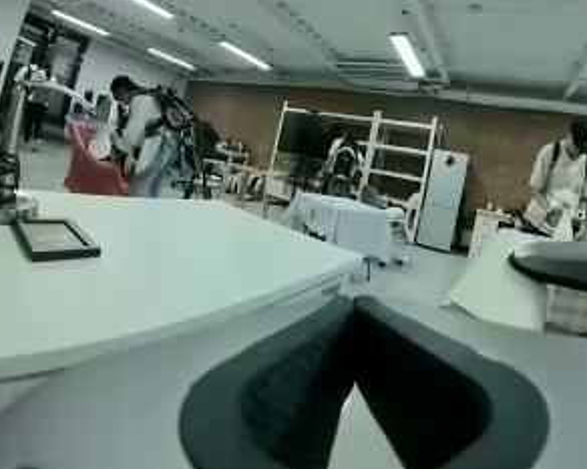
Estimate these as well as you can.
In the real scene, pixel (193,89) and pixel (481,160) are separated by 18.4 feet, point to point.
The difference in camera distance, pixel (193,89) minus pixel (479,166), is 6.0 feet.
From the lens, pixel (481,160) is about 12.7 feet away.
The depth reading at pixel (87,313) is 1.1 feet.
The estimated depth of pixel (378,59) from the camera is 13.4 feet.
